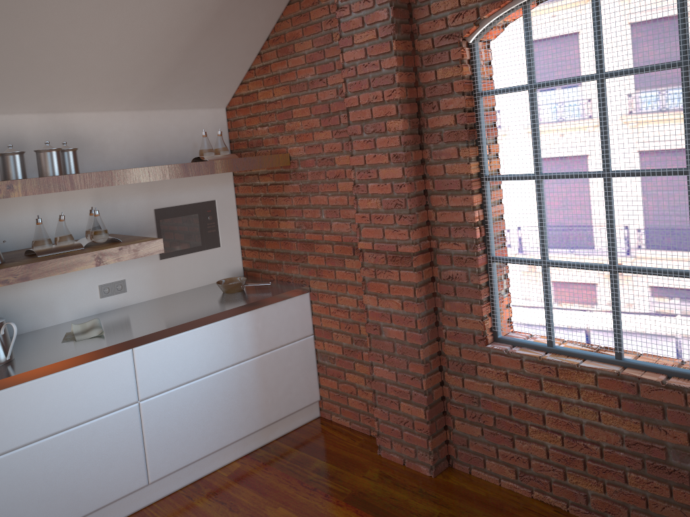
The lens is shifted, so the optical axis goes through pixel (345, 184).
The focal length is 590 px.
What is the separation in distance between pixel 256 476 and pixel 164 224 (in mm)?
1629

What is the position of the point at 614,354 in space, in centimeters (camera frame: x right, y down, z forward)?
(119, 75, 261)

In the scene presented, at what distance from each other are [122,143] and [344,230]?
4.88 feet

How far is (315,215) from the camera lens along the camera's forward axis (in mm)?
3640

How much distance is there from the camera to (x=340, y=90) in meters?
3.36

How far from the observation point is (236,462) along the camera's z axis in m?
3.36

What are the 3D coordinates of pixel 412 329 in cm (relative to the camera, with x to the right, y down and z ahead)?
(34, 74, 302)

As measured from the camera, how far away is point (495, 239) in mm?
2951

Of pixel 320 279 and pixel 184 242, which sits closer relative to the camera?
pixel 320 279

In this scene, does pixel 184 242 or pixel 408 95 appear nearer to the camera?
pixel 408 95

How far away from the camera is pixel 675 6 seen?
5229 millimetres

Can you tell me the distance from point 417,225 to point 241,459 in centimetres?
171

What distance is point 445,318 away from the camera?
9.90 ft

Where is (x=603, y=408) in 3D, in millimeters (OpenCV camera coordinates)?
(1084, 942, 2486)

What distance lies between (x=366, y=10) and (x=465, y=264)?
1.36 metres

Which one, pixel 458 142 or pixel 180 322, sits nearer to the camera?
pixel 458 142

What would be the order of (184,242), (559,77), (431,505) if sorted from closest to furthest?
(431,505), (184,242), (559,77)

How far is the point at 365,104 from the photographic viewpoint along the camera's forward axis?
3.06 metres

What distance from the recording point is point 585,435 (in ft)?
8.35

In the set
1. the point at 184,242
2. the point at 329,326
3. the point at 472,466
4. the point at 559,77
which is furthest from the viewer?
the point at 559,77

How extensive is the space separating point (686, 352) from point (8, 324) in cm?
552

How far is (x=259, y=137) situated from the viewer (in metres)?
3.98

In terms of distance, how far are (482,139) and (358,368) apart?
1590 millimetres
